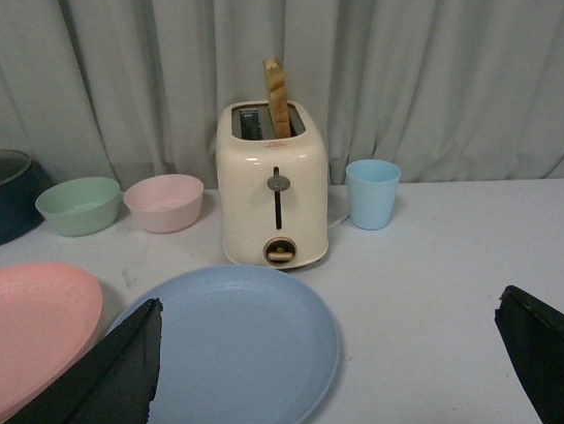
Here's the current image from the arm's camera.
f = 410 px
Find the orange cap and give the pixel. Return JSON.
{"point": null}
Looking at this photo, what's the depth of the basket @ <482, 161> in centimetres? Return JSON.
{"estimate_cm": null}
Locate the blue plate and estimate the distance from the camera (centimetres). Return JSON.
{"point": [226, 355], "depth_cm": 40.4}
